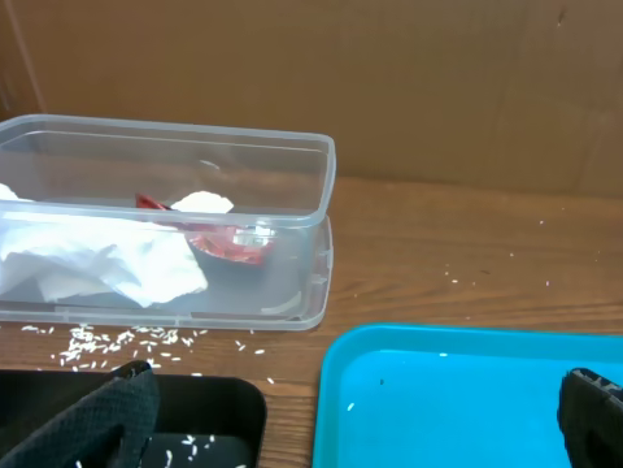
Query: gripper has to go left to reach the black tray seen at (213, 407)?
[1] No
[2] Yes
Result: 2
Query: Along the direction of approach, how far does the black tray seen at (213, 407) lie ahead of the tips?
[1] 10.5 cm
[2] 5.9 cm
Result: 1
